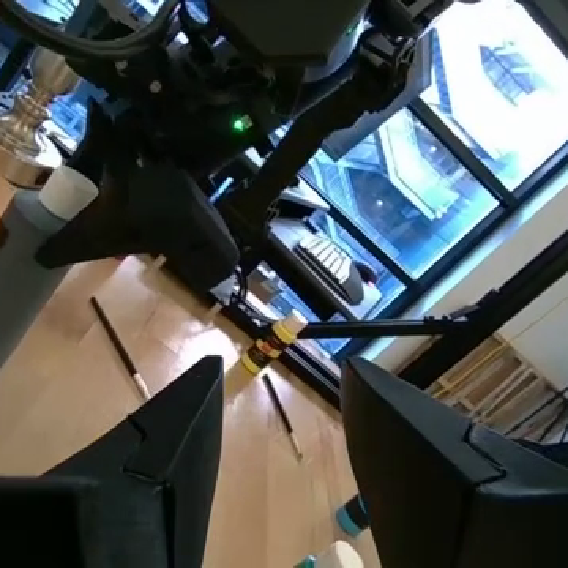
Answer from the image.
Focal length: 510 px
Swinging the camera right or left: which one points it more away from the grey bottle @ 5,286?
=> right
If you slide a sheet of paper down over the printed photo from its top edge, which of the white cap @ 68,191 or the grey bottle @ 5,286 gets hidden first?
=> the white cap
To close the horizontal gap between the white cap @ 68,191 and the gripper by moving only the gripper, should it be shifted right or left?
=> left
